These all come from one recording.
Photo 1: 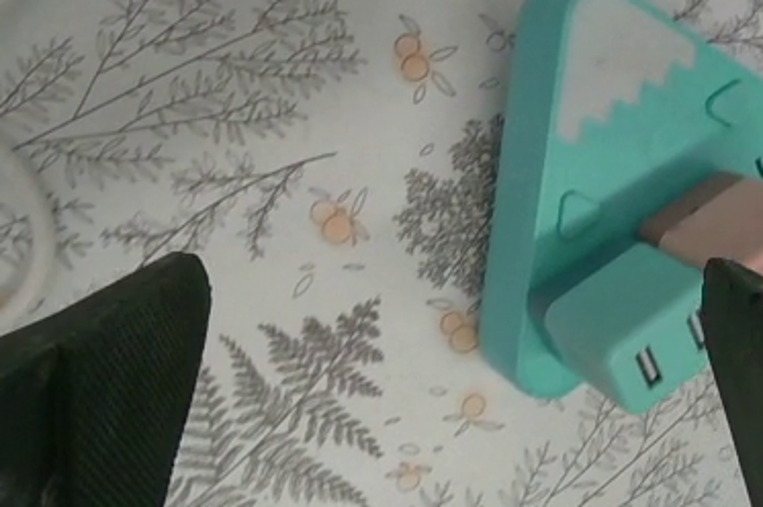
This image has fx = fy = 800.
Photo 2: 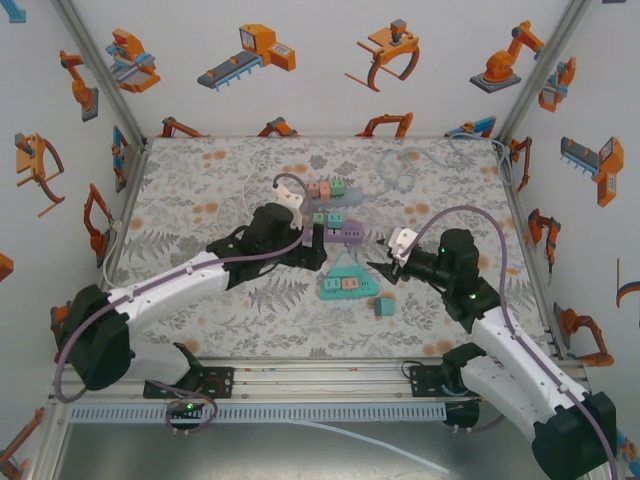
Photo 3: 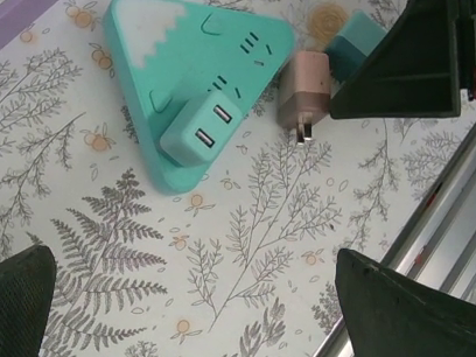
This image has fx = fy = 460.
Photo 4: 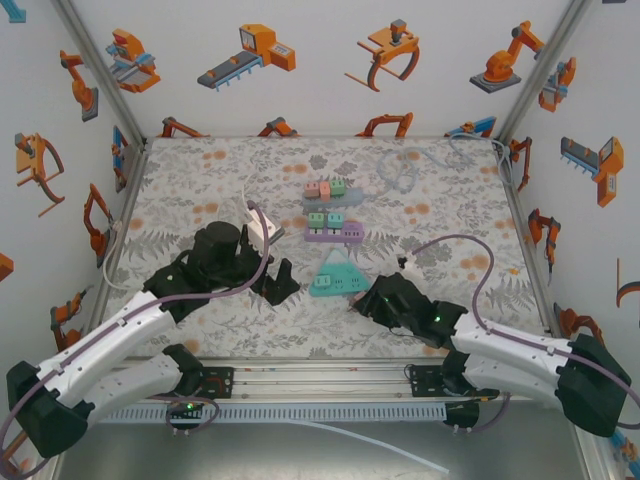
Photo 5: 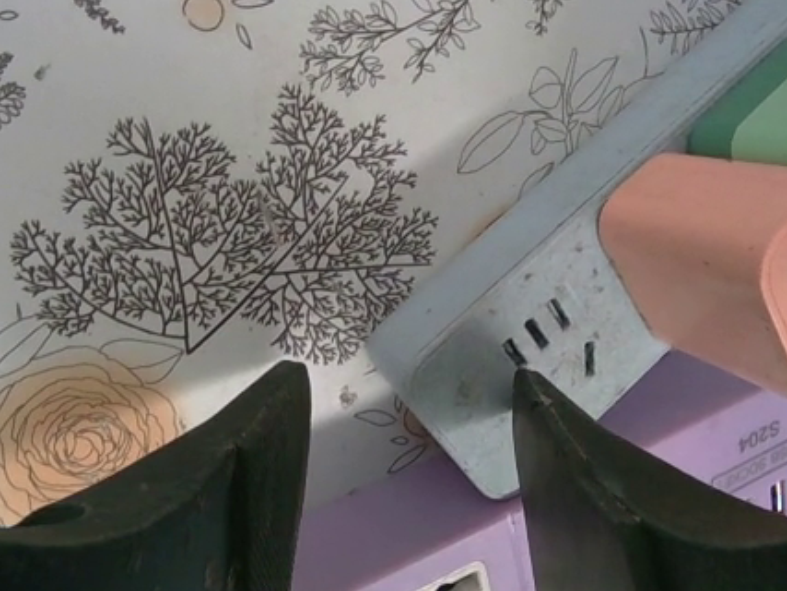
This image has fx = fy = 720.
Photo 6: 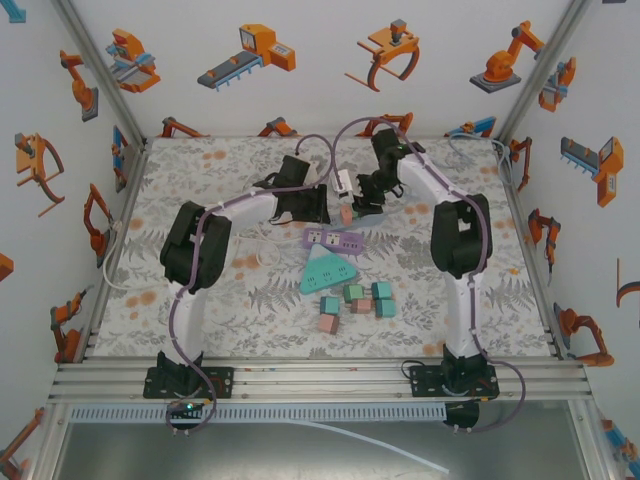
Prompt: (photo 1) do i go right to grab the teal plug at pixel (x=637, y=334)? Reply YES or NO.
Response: YES

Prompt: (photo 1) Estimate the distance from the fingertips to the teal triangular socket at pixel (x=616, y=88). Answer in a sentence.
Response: The fingertips are 12.3 cm from the teal triangular socket at pixel (x=616, y=88).

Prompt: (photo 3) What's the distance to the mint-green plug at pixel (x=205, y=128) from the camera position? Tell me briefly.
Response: Close to 25.8 cm.

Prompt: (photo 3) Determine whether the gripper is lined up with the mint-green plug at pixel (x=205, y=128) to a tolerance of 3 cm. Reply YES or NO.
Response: NO

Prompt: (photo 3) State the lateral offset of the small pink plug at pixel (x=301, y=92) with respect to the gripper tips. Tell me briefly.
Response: For the small pink plug at pixel (x=301, y=92): 7.4 cm right.

